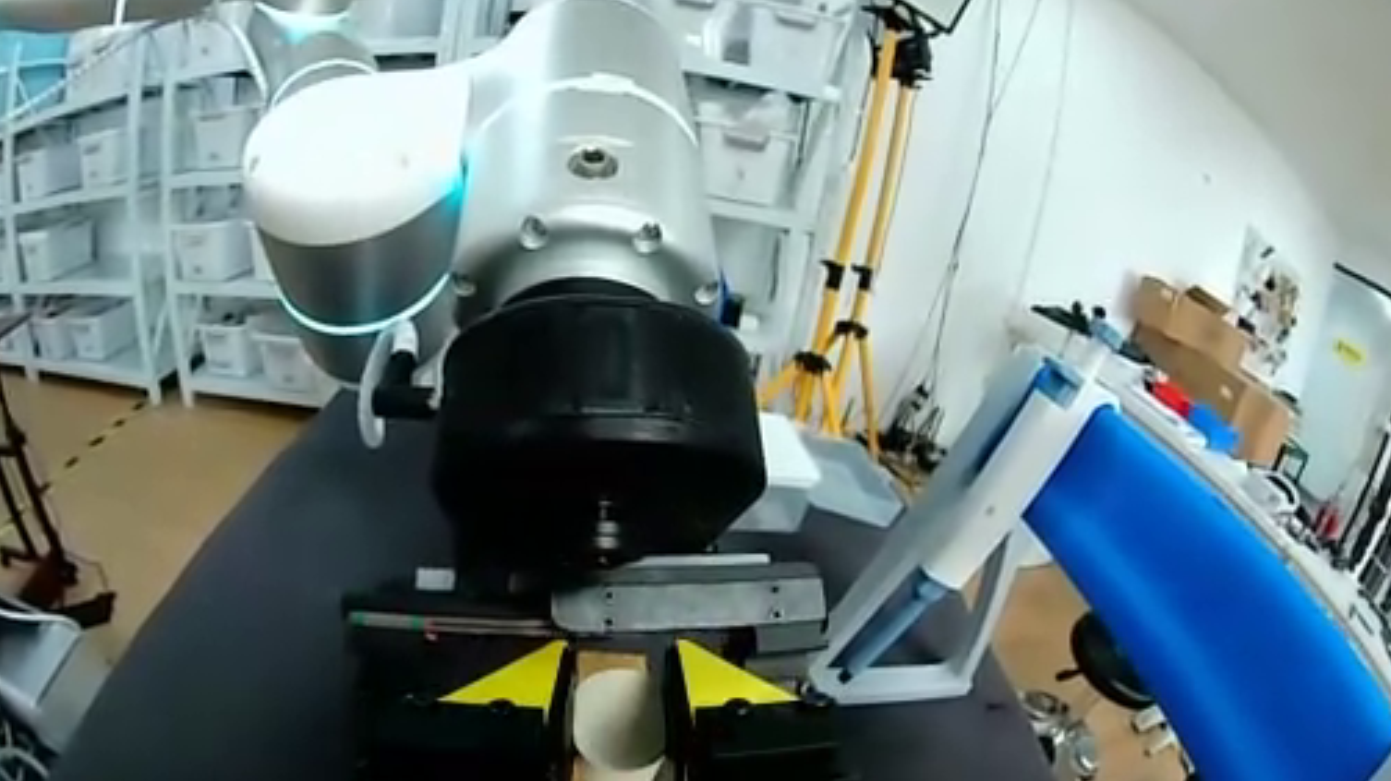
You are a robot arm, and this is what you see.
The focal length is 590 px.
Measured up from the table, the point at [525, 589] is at 20.9 centimetres.
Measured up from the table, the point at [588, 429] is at 27.9 centimetres.
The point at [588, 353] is 28.8 centimetres above the table.
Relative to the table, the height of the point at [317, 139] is 32.0 centimetres.
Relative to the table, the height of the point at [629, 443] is 27.8 centimetres.
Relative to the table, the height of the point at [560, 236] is 29.3 centimetres.
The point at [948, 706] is 0.0 centimetres above the table.
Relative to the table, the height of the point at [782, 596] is 21.8 centimetres.
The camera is 32.5 centimetres above the table.
